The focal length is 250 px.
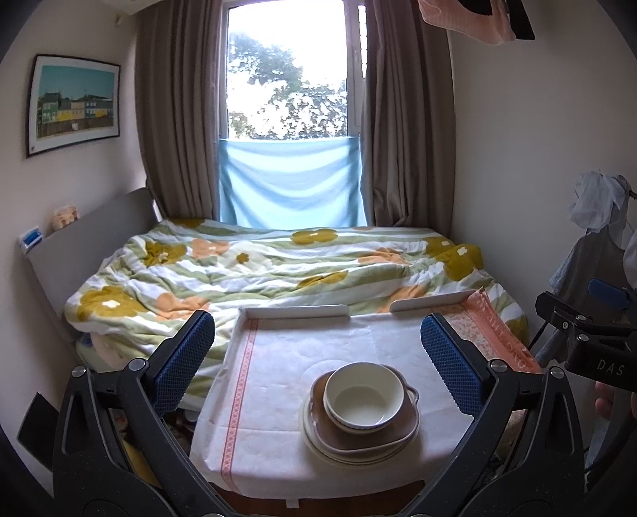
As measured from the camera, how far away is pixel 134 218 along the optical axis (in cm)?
119.8

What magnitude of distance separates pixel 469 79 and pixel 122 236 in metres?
2.23

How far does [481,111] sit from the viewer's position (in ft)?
3.33

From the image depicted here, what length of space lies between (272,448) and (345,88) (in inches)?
72.80

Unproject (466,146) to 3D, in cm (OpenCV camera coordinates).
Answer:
(91.2, -60.3, 123.7)

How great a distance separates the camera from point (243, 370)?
434 millimetres

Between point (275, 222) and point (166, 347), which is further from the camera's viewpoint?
point (275, 222)

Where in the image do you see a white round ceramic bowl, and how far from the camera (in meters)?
[364, 398], 0.323 meters

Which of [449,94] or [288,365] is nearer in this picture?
[288,365]

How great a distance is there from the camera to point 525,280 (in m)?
0.83

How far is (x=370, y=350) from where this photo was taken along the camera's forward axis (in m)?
0.48

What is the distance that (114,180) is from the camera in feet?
3.50

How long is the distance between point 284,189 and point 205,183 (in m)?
0.55

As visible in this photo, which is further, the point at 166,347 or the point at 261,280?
the point at 261,280

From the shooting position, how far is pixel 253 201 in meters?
1.68

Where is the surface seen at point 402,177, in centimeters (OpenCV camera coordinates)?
(52.4, -41.8, 145.0)

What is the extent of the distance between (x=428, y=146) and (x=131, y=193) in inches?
75.93

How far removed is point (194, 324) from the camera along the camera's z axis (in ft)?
0.33
